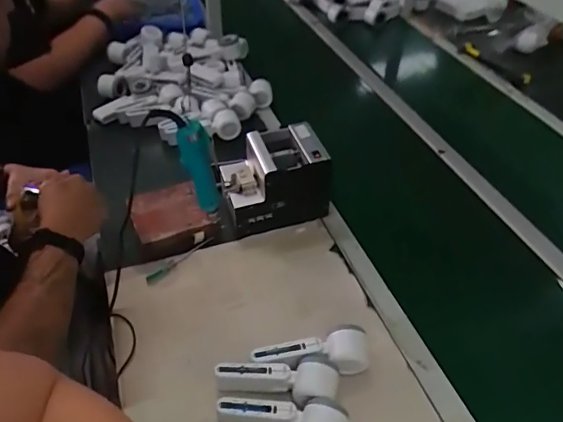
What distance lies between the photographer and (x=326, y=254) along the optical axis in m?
0.813

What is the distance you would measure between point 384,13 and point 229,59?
1.747ft

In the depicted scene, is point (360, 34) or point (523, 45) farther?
point (360, 34)

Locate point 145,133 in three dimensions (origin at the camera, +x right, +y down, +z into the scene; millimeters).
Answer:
(-296, -168, 1011)

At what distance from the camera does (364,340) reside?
0.663 meters

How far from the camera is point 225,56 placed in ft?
3.775

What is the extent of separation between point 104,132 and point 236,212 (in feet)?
1.431

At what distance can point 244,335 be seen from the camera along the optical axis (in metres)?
0.708

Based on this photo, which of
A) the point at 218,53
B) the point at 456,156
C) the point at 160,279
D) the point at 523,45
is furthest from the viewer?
the point at 523,45

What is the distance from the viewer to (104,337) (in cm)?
82.6

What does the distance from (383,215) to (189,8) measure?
733 millimetres

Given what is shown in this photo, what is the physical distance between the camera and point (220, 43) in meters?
1.123

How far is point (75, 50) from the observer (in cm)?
105.2

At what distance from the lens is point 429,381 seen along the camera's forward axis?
0.657 metres

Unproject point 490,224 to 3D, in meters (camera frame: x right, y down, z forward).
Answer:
(0.492, 0.032, 1.093)

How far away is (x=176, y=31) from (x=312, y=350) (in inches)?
33.87

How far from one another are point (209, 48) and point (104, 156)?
363 millimetres

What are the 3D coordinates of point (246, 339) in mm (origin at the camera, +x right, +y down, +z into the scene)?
(-53, 194, 702)

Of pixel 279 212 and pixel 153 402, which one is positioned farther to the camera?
pixel 279 212

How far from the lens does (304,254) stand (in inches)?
32.40

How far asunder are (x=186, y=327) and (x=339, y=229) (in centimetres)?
32.5

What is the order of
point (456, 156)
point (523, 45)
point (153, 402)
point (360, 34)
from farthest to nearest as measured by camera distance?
1. point (360, 34)
2. point (523, 45)
3. point (456, 156)
4. point (153, 402)
